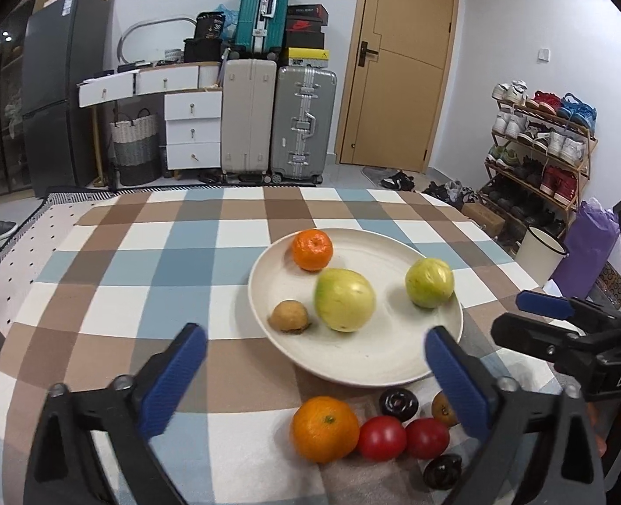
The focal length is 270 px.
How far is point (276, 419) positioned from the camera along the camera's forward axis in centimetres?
19.1

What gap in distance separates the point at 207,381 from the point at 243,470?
0.088 meters

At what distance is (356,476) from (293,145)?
1.859m

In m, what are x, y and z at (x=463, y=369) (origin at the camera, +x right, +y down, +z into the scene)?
(0.051, 0.040, 0.074)

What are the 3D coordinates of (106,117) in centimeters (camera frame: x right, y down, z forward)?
(-167.0, -108.4, 150.9)

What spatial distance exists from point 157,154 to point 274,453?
2.182 metres

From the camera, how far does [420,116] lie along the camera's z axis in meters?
2.314

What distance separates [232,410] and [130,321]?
153 millimetres

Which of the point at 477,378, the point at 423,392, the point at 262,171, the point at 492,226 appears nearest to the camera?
the point at 477,378

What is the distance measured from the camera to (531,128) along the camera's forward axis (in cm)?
126.4

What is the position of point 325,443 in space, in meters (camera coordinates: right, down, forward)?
(0.009, 0.129, 0.148)

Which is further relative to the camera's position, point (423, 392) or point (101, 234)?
point (101, 234)

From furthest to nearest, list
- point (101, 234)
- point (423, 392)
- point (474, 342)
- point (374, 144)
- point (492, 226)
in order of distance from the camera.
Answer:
point (374, 144), point (492, 226), point (101, 234), point (474, 342), point (423, 392)

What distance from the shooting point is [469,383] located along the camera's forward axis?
68 mm

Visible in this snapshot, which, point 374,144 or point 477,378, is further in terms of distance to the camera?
point 374,144

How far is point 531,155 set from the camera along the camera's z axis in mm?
1374

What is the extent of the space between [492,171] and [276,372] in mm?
2356

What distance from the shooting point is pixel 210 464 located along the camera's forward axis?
14.8cm

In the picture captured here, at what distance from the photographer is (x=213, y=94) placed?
1.487m

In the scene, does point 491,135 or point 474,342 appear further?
point 491,135

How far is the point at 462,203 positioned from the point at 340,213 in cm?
195.2

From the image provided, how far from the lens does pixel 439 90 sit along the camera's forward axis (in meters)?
2.157

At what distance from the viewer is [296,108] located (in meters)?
1.606
